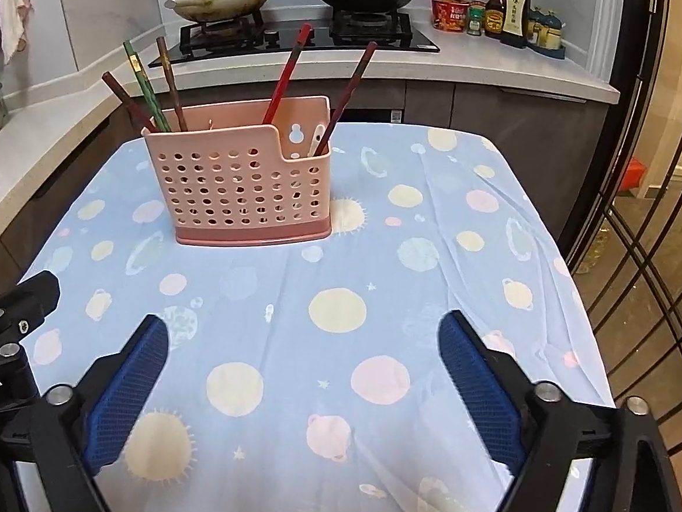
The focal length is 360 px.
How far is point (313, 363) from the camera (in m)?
0.295
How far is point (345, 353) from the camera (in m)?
0.300
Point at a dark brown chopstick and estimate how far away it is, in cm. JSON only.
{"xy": [138, 113], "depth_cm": 30.4}
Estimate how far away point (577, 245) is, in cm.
101.8
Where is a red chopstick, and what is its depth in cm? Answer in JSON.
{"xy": [307, 29], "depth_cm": 31.5}
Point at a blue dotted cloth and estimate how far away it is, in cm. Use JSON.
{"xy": [304, 441], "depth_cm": 24.2}
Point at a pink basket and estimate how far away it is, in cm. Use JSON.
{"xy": [239, 182], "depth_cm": 35.6}
